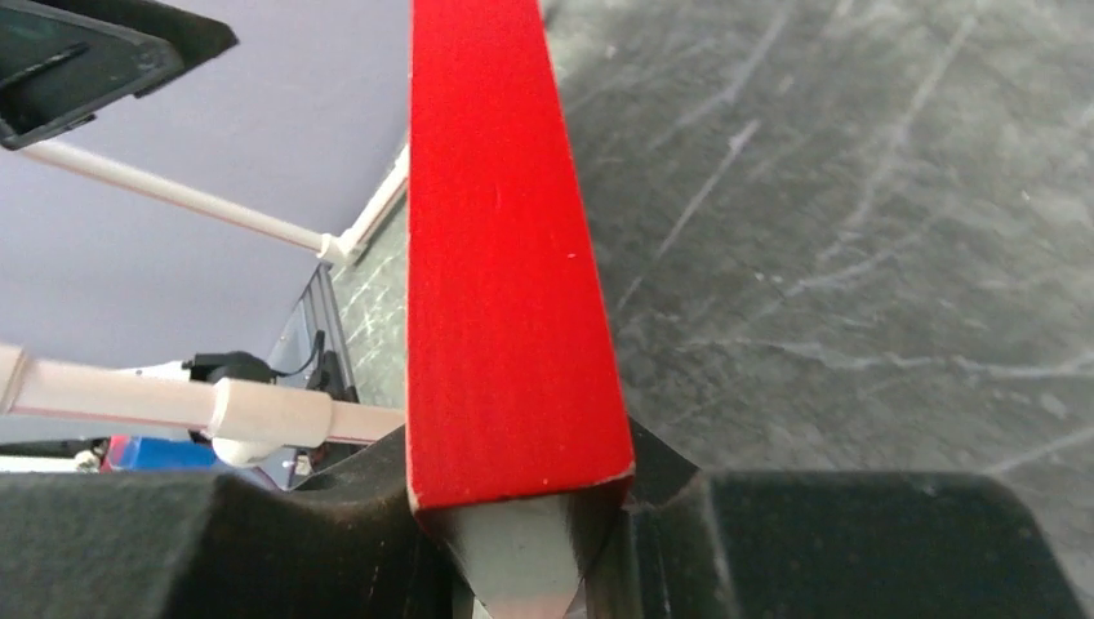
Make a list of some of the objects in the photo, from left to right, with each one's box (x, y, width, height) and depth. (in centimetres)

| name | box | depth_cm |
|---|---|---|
| black plastic part | [0, 0, 237, 150] | 25.8 |
| white pipe frame | [18, 141, 391, 123] | 70.9 |

